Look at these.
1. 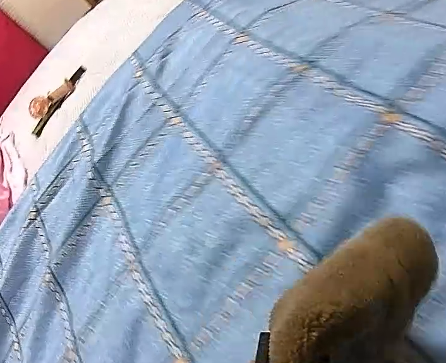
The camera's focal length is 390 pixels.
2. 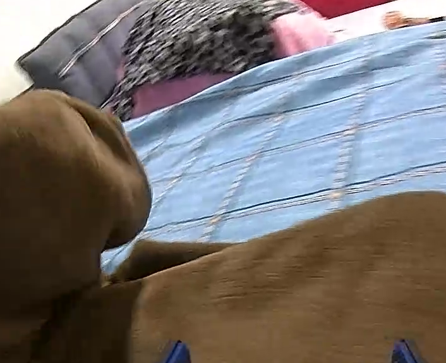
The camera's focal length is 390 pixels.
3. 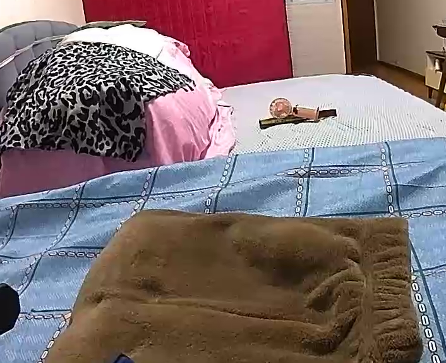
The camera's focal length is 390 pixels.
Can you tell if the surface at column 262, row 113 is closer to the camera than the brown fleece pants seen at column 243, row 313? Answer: No
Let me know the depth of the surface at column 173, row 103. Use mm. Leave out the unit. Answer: 1149
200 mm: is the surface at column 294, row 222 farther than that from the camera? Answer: Yes
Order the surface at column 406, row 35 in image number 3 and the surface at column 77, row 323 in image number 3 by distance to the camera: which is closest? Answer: surface at column 77, row 323 in image number 3
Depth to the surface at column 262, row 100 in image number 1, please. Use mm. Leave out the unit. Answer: 384
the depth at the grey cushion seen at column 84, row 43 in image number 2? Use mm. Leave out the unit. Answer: 1652
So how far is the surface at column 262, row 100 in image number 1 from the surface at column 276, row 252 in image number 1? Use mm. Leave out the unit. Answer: 166
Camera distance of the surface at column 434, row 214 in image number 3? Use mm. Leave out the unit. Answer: 448
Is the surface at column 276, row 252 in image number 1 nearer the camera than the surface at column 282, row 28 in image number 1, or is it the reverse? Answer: surface at column 276, row 252 in image number 1
